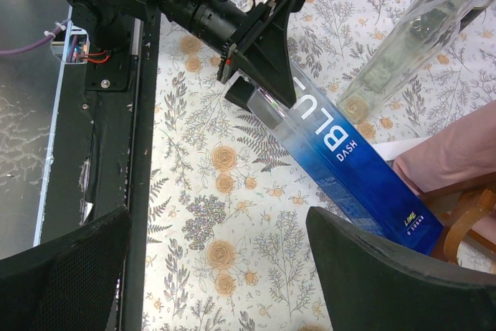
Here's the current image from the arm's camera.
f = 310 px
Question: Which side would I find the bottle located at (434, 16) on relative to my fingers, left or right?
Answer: right

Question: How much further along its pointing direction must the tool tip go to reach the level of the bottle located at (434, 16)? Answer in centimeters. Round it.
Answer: 28 cm

